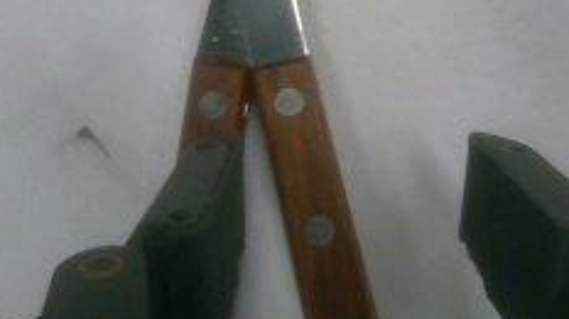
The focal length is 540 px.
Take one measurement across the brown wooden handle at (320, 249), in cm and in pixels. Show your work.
Physical span ≈ 1.4 cm
Edges: (293, 255), (357, 241)
Span in pixels = √((357 - 293)² + (255 - 241)²) = 66 px
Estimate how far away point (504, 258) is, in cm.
8.2
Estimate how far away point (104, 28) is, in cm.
12.8
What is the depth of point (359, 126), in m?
0.124
